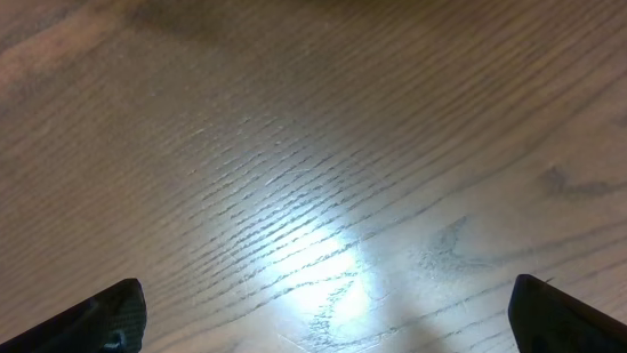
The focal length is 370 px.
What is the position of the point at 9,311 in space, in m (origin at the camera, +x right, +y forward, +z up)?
(-0.180, 0.224, -0.080)

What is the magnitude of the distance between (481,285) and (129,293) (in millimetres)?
203

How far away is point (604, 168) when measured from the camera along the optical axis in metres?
0.20

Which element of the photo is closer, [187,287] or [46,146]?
[46,146]

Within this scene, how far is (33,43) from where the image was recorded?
0.584 feet

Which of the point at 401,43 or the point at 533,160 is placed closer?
the point at 401,43

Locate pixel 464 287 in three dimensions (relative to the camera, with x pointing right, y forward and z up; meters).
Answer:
(0.093, 0.225, -0.068)

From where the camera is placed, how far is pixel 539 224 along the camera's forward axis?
213mm

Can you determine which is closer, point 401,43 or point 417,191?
point 401,43

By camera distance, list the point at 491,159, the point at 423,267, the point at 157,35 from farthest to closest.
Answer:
the point at 423,267, the point at 491,159, the point at 157,35

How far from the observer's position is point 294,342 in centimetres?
23.5

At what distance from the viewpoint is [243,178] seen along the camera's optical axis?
0.20 metres

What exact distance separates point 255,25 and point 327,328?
0.590 ft

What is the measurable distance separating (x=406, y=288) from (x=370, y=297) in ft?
0.07

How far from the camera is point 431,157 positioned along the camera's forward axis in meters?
0.20

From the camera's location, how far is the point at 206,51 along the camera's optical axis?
0.18 meters

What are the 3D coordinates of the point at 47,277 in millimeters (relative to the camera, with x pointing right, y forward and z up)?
(-153, 217, -58)

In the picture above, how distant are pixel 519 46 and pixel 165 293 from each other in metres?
0.24

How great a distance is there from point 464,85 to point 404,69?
32 millimetres

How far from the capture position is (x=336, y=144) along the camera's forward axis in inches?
7.71

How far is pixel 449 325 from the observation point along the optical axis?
0.23 m

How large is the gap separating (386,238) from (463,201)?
48 millimetres

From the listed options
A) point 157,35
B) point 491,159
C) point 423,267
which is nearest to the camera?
point 157,35
